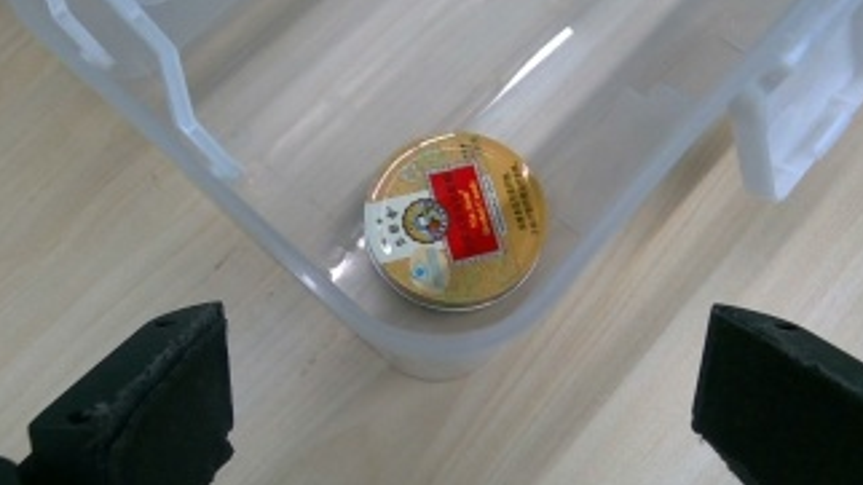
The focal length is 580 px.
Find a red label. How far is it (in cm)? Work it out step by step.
Location: (456, 221)
Edge pixels: (452, 169), (476, 255)
Size in the image = sqrt((476 - 452)**2 + (255 - 169)**2) = 89 px
True size ~ 3.5 cm
Depth = focal length * true size / size in the image = 580 * 3.5 / 89 = 22.8 cm
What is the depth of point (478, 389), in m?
0.229
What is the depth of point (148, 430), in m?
0.072
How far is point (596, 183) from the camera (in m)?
0.250
